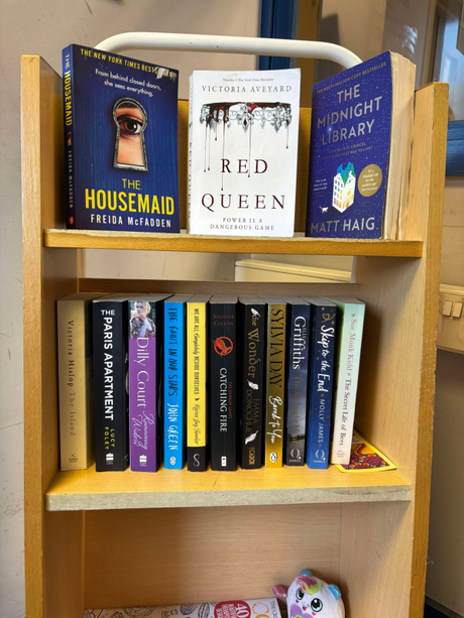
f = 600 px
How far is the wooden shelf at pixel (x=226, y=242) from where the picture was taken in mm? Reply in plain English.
Seen from the camera, the wooden shelf at pixel (x=226, y=242) lies at a depth of 638 millimetres.
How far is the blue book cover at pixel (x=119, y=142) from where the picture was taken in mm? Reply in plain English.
Seen from the camera, the blue book cover at pixel (x=119, y=142) lies at a depth of 675 millimetres.
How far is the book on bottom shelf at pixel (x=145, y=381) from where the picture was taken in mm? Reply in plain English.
Seen from the camera, the book on bottom shelf at pixel (x=145, y=381) lies at a depth of 693 millimetres.
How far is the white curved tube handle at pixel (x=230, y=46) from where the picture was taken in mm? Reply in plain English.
Seen from the camera, the white curved tube handle at pixel (x=230, y=46) lies at a depth of 724 millimetres.
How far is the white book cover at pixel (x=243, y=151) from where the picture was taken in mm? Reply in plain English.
Seen from the camera, the white book cover at pixel (x=243, y=151) lies at a depth of 684 millimetres.
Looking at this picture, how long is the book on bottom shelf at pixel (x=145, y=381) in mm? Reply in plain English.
The longest side of the book on bottom shelf at pixel (x=145, y=381) is approximately 201 millimetres.
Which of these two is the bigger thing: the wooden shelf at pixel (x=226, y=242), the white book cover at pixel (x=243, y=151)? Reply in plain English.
If the wooden shelf at pixel (x=226, y=242) and the white book cover at pixel (x=243, y=151) were placed side by side, the bigger would be the wooden shelf.
